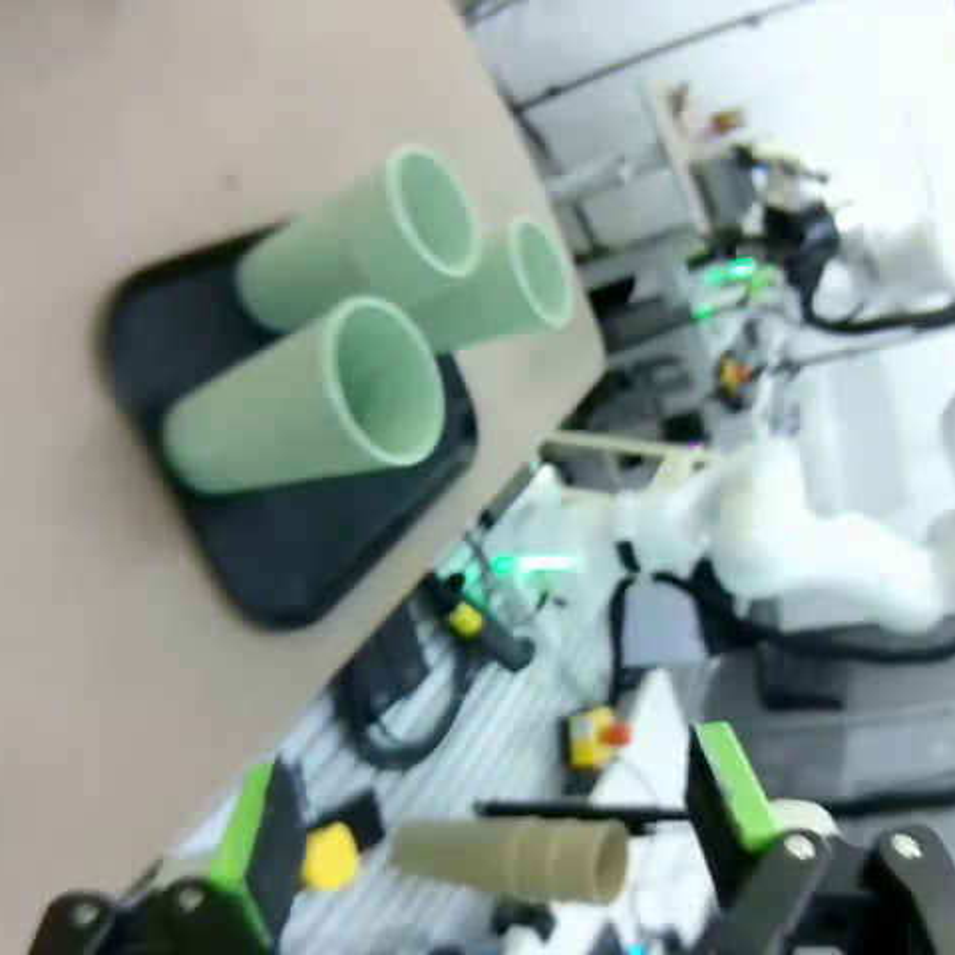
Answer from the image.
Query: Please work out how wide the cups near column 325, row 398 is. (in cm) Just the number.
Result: 7.8
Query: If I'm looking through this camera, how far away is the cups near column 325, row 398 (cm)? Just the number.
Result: 33.4
